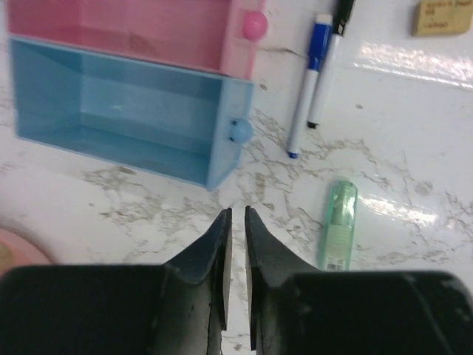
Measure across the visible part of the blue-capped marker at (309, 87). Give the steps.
Actual size ≈ 11.1 cm
Edges: (293, 157), (326, 14)
Size in pixels = √((326 - 293)² + (157 - 14)²) = 147 px
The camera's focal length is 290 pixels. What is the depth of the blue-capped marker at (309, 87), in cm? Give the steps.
Distance from the camera = focal length × actual size / size in pixels = 290 × 11.1 / 147 = 21.9 cm
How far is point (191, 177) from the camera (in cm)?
20.7
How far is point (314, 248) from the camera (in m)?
0.27
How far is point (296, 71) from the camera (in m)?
0.24
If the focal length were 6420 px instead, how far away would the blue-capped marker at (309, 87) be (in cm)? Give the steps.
Distance from the camera = focal length × actual size / size in pixels = 6420 × 11.1 / 147 = 484.8 cm
